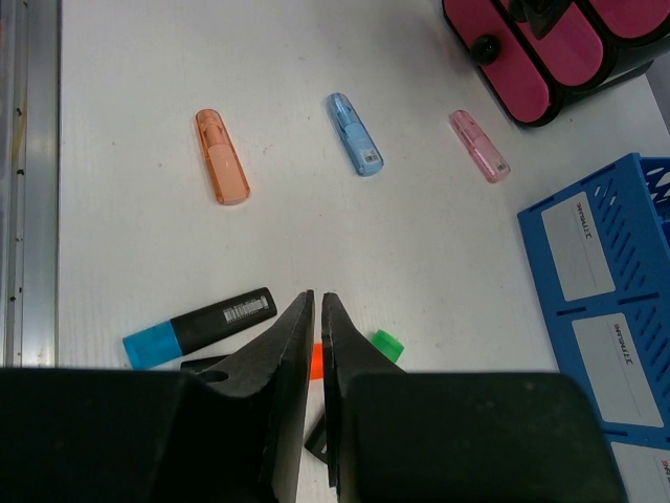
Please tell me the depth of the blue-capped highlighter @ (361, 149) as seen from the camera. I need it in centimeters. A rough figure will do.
That's 37 centimeters.
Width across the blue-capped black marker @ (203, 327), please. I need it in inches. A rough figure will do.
Something like 1 inch.
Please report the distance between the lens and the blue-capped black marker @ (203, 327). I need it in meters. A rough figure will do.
It's about 0.29 meters away.
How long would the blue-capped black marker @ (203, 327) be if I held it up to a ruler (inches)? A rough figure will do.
4 inches, roughly.
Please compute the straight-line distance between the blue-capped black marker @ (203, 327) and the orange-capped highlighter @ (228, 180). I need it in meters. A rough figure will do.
About 0.12 meters apart.
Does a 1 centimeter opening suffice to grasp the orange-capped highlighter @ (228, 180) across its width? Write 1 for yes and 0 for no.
0
